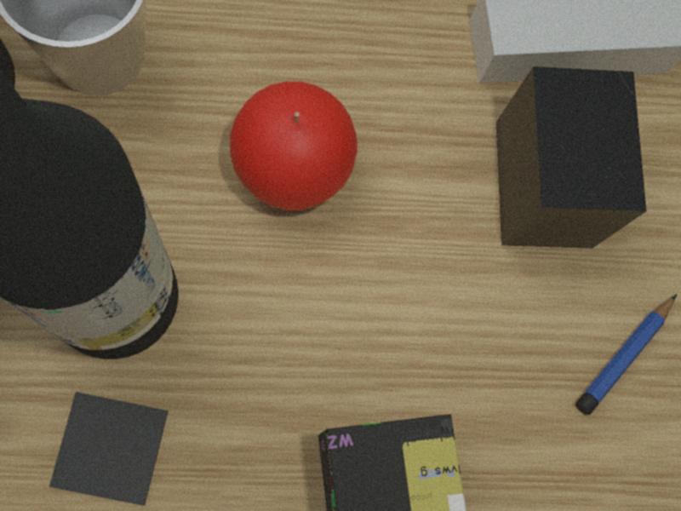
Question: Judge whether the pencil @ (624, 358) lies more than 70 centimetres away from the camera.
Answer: Nope.

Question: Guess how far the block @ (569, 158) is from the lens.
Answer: 46.1 centimetres.

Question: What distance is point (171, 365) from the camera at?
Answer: 48.8 centimetres.

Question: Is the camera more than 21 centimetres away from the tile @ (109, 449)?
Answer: Yep.

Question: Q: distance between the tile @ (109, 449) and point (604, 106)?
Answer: 33.9 centimetres.

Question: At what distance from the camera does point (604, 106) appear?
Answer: 47.1 centimetres.

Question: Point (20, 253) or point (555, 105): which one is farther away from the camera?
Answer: Point (555, 105).

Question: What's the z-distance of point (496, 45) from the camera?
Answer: 51.9 centimetres.

